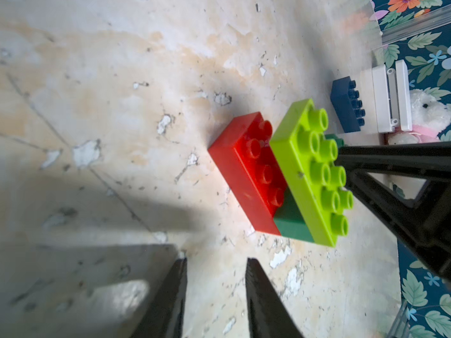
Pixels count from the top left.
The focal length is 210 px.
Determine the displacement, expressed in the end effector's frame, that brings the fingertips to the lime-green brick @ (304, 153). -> Right 3.5 cm / up 4.7 cm / forward 1.4 cm
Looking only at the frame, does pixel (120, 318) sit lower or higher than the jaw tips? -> Lower
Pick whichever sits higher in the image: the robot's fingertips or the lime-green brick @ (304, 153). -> The lime-green brick @ (304, 153)
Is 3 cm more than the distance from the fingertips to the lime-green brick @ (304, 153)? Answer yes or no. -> No
